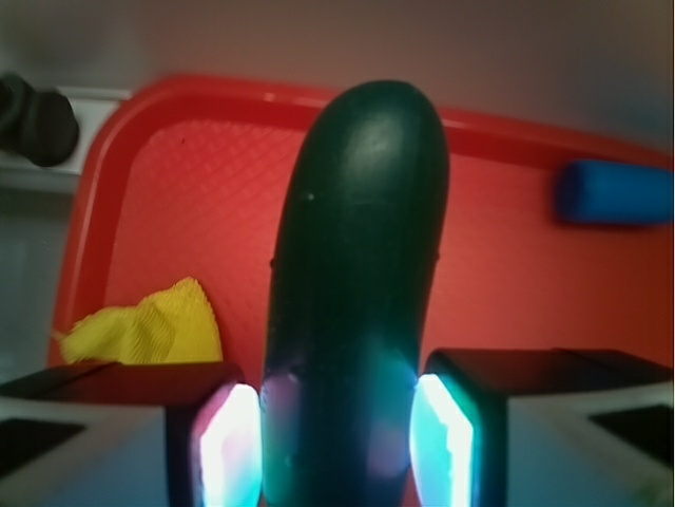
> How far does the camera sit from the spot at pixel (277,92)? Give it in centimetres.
20.8 cm
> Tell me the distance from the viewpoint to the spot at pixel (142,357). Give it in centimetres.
17.6 cm
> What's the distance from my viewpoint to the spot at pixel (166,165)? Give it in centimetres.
21.4 cm
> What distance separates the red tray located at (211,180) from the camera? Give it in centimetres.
21.3 cm
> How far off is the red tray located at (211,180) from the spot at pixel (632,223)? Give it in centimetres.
26.3 cm
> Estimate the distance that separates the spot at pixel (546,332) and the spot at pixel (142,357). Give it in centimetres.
23.0 cm
